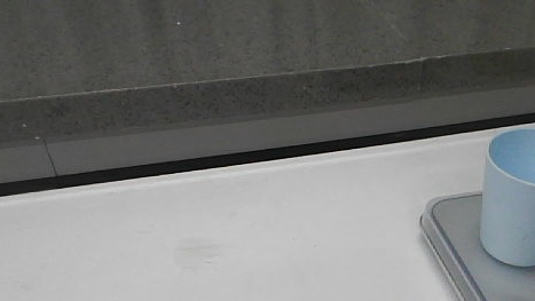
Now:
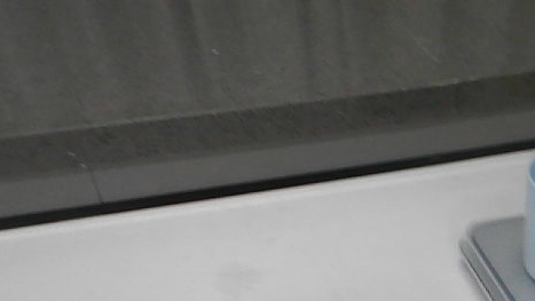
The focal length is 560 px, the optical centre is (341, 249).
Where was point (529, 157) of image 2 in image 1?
[491, 136]
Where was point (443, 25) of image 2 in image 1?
[410, 2]
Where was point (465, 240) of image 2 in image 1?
[425, 216]
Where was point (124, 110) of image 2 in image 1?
[81, 80]
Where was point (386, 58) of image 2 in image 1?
[351, 34]
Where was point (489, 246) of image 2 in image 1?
[447, 221]
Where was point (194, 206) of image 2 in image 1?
[155, 180]
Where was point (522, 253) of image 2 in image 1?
[479, 228]
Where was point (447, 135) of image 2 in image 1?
[411, 112]
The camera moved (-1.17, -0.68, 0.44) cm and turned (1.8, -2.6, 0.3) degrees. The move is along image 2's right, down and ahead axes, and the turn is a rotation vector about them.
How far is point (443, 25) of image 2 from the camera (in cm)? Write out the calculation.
Same point in image 1: (410, 2)
Lens distortion: small
Corrected for the turn = (410, 2) rotated by (-1.8, 2.6, -0.3) degrees = (434, 21)
Disparity in x = 434 - 443 = -9 px, too small to triangulate
Depth by eye ~ 70.5 cm
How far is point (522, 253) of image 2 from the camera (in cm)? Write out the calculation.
Same point in image 1: (479, 228)
Lens distortion: small
Corrected for the turn = (479, 228) rotated by (-1.8, 2.6, -0.3) degrees = (506, 245)
Disparity in x = 506 - 522 = -16 px
Pixels from centre = 506 - 341 = 165 px
Depth = (focal length * move right - pixels from centre * move ahead) / disparity = (560 * (-1.17) - 165 * 0.44) / (-16) = (-655.2 - 72.6) / (-16) = -727.8 / (-16) = 45.5 cm
